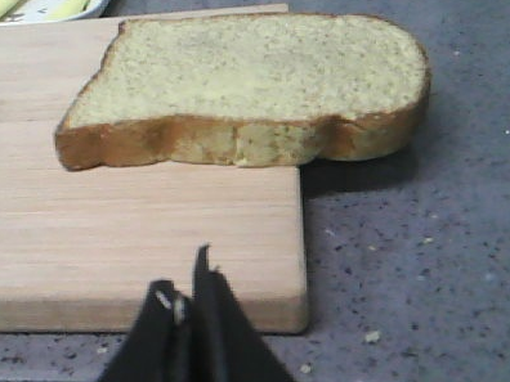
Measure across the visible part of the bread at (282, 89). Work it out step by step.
True span ≈ 13.9 cm
Edge pixels: (81, 92), (430, 87)
Apparent span = √((430 - 81)² + (92 - 87)²) = 349 px
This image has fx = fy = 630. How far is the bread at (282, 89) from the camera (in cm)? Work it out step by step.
Depth = focal length · true span / apparent span = 630 · 13.9 / 349 = 25.1 cm
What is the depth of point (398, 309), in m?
0.191
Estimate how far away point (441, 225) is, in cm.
22.1
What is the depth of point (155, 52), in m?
0.303
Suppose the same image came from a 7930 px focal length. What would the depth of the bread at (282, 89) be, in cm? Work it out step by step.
Depth = focal length · true span / apparent span = 7930 · 13.9 / 349 = 315.8 cm
